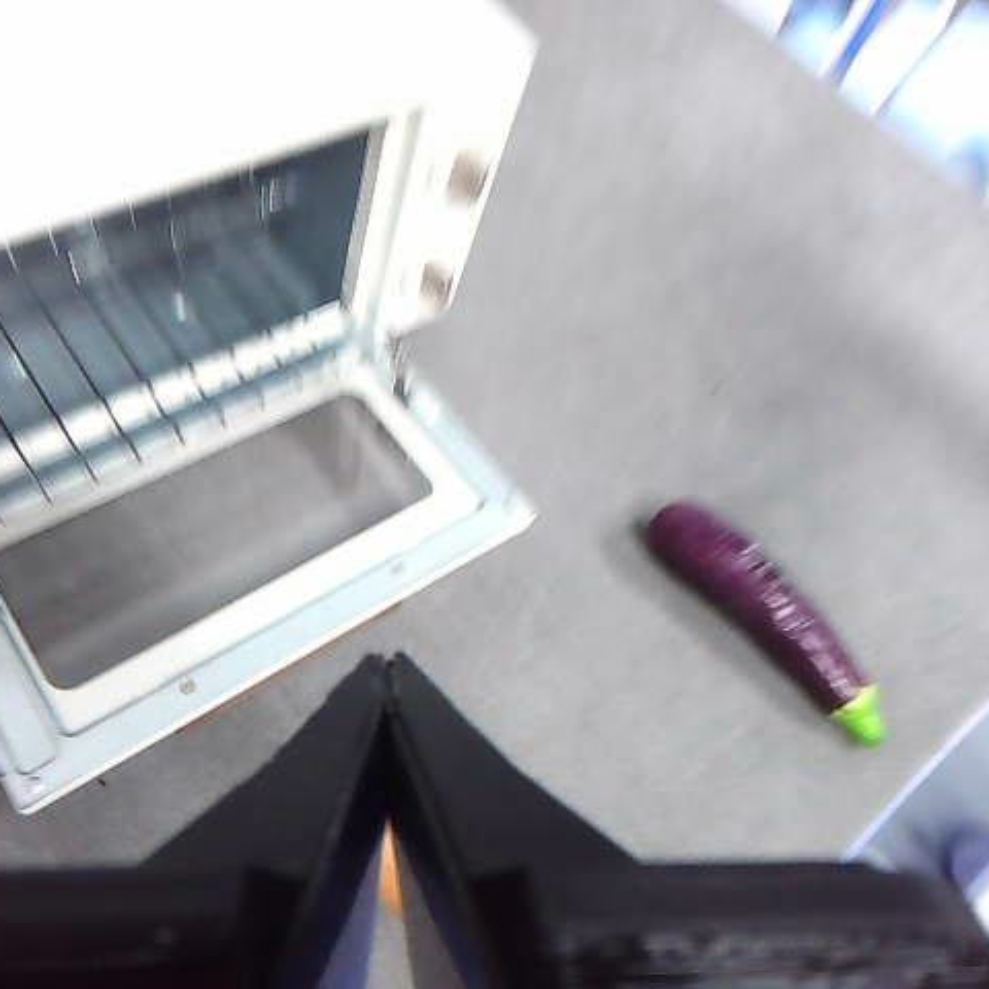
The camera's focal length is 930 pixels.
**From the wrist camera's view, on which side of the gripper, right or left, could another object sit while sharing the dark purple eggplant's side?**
right

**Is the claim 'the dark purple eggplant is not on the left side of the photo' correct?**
yes

